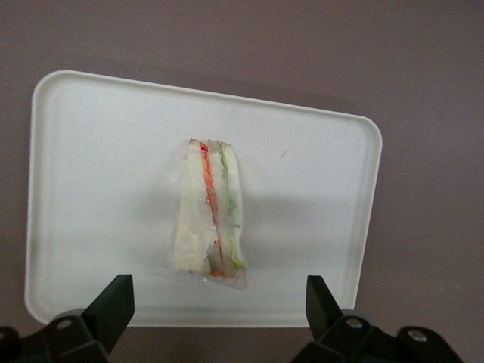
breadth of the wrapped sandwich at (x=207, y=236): 6.8 centimeters.
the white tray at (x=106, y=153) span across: 26.0 centimeters.
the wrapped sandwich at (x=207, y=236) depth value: 30.9 centimeters.
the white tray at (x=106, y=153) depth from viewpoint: 29.6 centimeters.
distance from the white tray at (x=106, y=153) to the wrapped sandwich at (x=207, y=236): 13.4 centimeters.
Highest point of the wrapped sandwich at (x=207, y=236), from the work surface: 1.8 centimeters.
